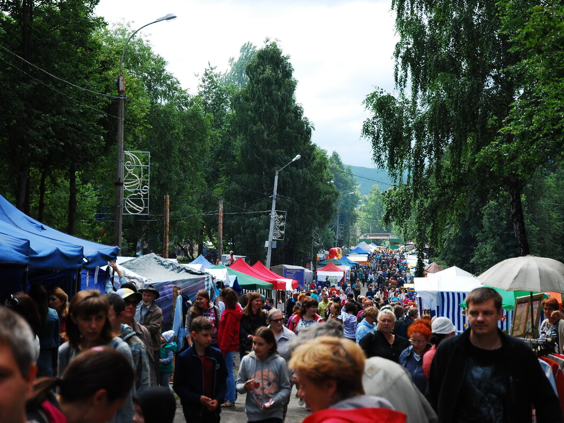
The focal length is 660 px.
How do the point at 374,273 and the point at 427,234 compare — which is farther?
the point at 374,273

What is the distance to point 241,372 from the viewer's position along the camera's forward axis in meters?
6.36

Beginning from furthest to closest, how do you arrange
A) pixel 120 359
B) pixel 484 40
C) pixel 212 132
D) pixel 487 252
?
pixel 212 132
pixel 487 252
pixel 484 40
pixel 120 359

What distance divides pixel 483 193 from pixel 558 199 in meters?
27.1

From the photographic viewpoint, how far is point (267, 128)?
49.9 meters

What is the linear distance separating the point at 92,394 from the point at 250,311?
27.3 ft

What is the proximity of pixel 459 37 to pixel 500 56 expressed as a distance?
1.60 m

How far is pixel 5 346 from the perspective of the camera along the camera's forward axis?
182 centimetres

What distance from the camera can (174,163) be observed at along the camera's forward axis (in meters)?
46.0

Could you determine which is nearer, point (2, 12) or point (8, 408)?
point (8, 408)

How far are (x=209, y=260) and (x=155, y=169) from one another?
64.5ft

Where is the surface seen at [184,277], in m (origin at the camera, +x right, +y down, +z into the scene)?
(-2.51, 1.71, 16.97)

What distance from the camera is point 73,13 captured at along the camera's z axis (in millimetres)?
23096

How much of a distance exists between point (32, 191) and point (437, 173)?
19.5 metres

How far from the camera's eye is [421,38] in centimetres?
2355

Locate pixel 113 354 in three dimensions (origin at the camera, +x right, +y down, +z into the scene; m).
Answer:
(-0.69, 0.59, 2.69)

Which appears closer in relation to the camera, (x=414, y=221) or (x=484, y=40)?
(x=484, y=40)

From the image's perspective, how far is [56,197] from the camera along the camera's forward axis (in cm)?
3729

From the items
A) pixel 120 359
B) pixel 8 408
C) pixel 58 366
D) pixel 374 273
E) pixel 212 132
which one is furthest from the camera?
pixel 374 273

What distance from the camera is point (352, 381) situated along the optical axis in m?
2.52

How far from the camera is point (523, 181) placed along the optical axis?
20.5 m

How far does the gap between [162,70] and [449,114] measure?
101 ft

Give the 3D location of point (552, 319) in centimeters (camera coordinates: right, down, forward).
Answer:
(372, 149, 906)
